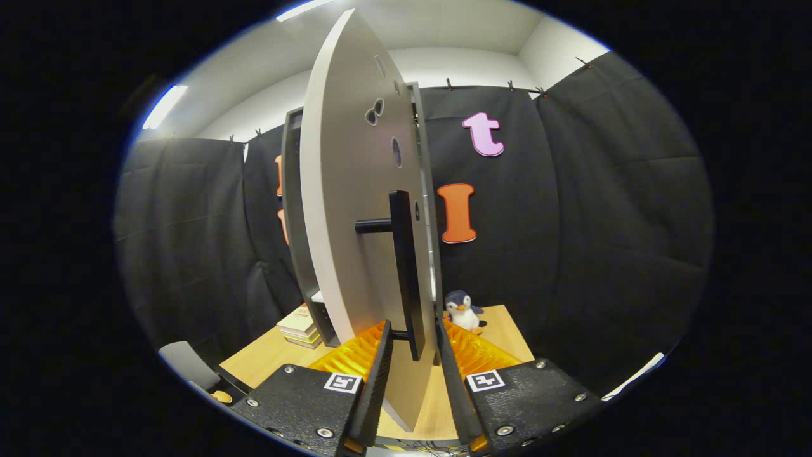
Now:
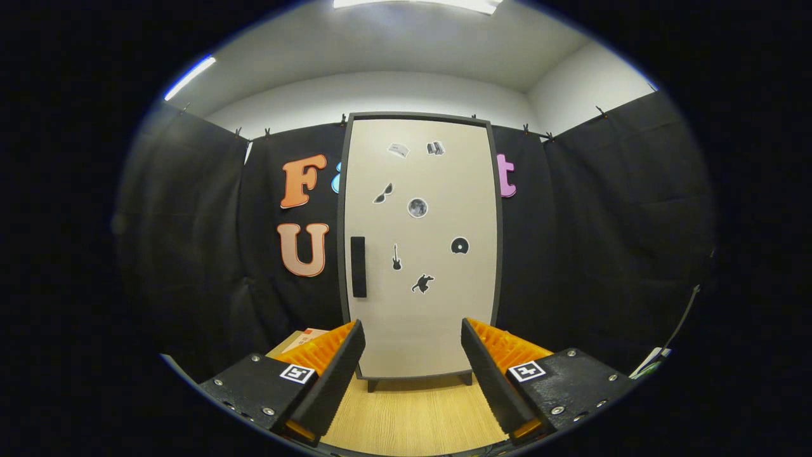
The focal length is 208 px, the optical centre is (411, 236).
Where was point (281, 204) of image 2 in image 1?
[277, 193]
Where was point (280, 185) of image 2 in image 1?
[275, 176]
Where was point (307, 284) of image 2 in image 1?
hidden
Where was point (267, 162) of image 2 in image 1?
[263, 157]
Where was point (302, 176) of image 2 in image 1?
hidden
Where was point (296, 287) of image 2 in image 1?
hidden
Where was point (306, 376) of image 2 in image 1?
on the gripper
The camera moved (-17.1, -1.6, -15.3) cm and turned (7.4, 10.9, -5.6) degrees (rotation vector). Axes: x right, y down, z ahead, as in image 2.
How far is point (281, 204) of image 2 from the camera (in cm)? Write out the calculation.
In image 1: (277, 193)
Lens distortion: too large to triangulate
Depth by eye ≈ 97.2 cm
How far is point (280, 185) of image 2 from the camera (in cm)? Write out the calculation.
In image 1: (275, 176)
Lens distortion: too large to triangulate
Depth by eye ≈ 97.3 cm
